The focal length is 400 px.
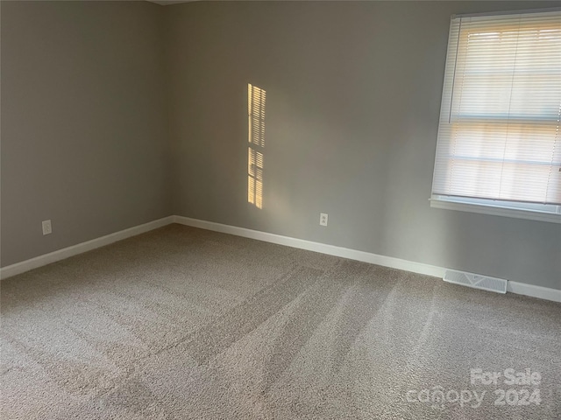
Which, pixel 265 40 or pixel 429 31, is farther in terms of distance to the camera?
pixel 265 40

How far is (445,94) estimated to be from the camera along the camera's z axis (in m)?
2.96

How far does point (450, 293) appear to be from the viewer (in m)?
2.98

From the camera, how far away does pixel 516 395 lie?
1921mm

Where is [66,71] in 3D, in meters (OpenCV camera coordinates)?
(-1.75, -1.14, 3.25)

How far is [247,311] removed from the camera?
2.65m

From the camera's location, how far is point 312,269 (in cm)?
336

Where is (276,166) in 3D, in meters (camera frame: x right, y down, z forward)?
(-0.04, -0.42, 3.81)

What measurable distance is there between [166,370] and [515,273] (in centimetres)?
257

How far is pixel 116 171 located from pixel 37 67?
3.64 ft

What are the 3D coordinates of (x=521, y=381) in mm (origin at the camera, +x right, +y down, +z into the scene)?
(1225, 877, 2023)

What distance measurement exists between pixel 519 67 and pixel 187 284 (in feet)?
9.24

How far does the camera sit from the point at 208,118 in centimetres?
410

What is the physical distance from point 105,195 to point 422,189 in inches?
113

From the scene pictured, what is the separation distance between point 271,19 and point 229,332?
270cm

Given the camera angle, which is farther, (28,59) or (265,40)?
(265,40)

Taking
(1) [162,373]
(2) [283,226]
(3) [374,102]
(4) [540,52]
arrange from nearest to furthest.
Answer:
(1) [162,373]
(4) [540,52]
(3) [374,102]
(2) [283,226]

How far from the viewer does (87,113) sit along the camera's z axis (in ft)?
11.4

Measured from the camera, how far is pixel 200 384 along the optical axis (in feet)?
6.38

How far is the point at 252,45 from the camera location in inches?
144

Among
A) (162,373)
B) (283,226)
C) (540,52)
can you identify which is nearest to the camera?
(162,373)

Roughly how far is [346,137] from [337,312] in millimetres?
1529
